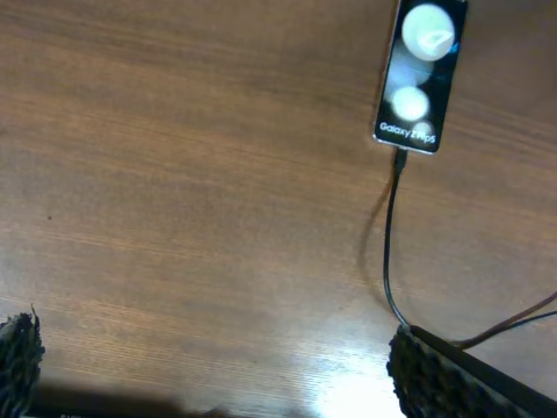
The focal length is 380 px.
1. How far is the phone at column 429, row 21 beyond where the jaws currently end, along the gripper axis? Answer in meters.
Roughly 0.35 m.
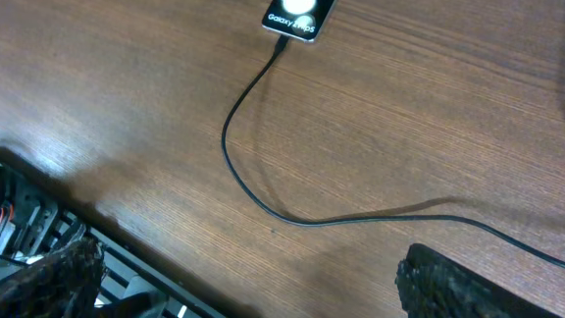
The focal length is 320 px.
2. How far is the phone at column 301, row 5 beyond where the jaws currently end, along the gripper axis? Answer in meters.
Roughly 0.34 m.
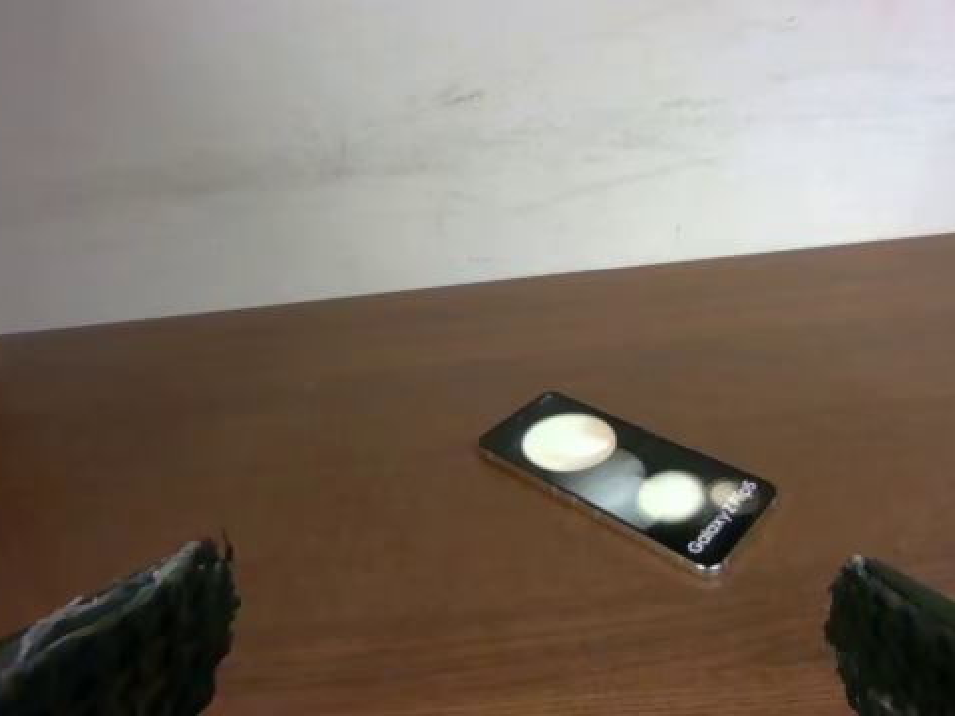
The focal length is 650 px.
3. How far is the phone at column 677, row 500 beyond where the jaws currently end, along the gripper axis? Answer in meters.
Roughly 0.20 m.
